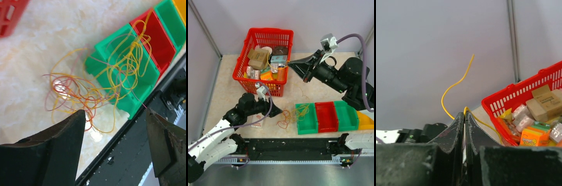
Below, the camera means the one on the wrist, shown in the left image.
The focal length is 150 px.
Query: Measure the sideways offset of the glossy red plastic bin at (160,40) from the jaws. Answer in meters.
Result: 0.132 m right
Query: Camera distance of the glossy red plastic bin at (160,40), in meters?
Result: 0.439 m
